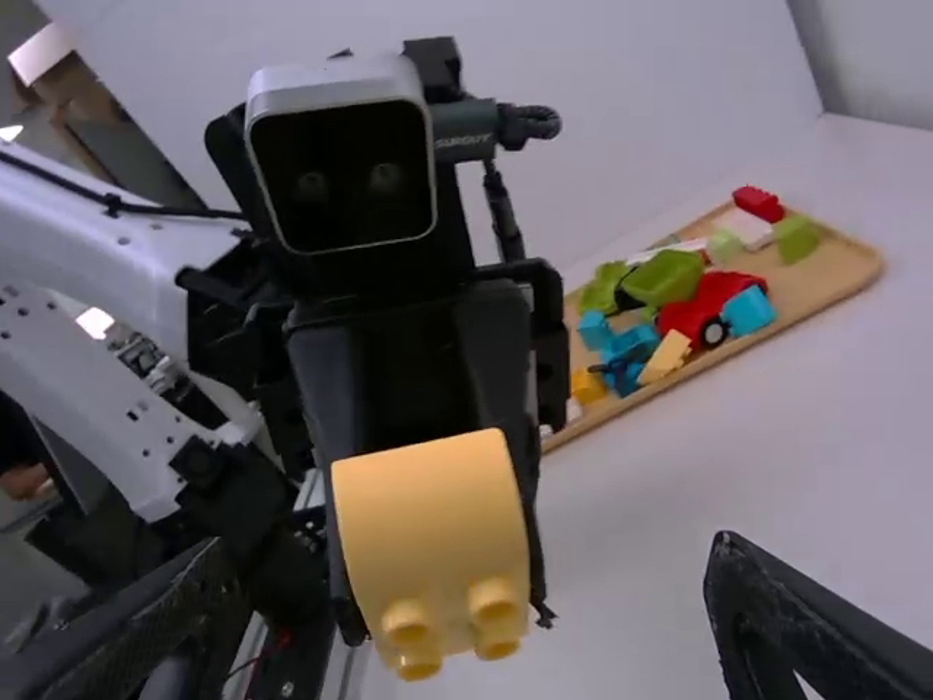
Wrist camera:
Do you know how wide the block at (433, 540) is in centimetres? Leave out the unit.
3.3
